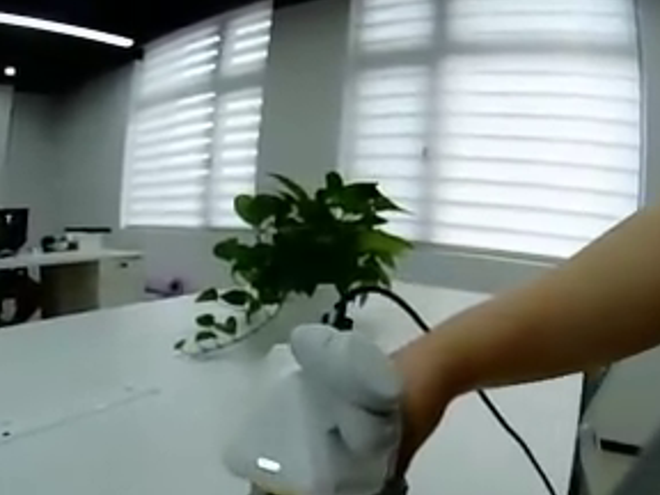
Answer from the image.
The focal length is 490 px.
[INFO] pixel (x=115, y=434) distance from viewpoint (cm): 51.2
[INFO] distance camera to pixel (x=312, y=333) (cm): 19.6
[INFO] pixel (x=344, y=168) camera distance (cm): 293.5
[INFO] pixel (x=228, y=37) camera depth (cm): 360.2
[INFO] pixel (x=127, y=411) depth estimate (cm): 58.0
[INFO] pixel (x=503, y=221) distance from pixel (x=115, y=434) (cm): 229.5
